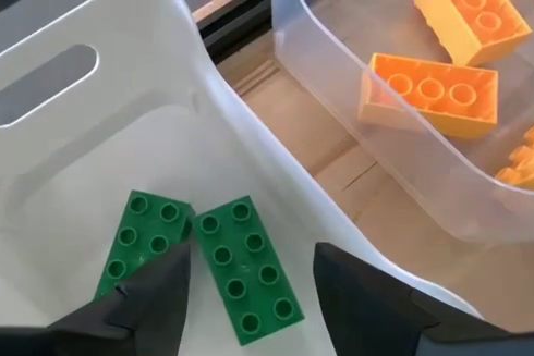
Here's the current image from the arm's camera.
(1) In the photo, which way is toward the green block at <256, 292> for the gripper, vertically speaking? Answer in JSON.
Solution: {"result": "down"}
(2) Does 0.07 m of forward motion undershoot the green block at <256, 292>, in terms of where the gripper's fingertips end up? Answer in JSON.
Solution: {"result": false}
